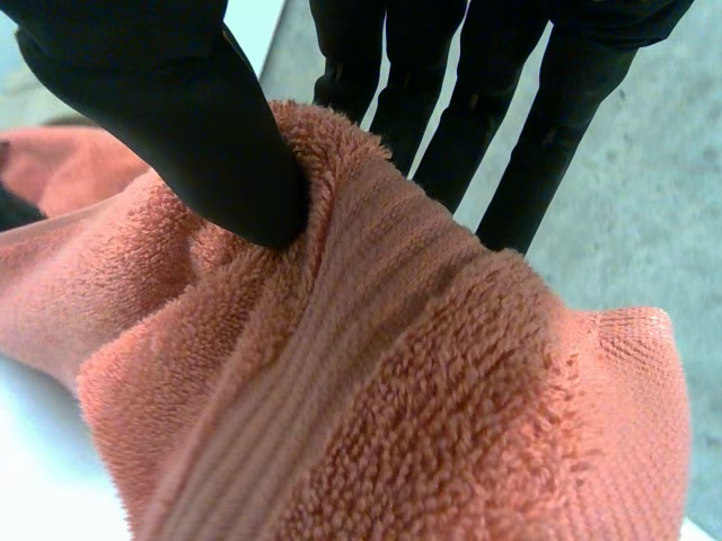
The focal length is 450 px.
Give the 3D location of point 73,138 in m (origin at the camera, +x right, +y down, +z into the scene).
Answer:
(-0.297, -0.135, 0.462)

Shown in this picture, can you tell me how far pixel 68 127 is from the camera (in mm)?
466

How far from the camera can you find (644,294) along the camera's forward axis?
23.06 inches

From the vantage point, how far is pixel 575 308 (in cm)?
63.7

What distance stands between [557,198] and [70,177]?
606 millimetres

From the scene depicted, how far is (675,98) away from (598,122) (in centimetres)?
8.6

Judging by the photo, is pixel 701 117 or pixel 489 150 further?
pixel 489 150

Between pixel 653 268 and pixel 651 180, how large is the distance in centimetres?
11.4

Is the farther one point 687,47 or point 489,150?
point 489,150

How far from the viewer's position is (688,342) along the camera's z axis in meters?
0.563

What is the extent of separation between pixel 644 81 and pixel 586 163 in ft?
0.386

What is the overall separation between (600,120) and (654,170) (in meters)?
0.096

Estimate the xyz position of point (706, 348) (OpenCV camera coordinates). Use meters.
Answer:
(0.440, 0.103, 0.553)

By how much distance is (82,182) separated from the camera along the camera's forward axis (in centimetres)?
43.7

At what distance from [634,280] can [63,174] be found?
0.690 metres

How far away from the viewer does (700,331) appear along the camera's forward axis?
0.555 meters

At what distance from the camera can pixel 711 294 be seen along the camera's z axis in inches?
21.44

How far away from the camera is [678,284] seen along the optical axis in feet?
1.848

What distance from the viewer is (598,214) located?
60.8 cm

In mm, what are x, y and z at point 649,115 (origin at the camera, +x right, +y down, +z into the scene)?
(373, -194, 562)
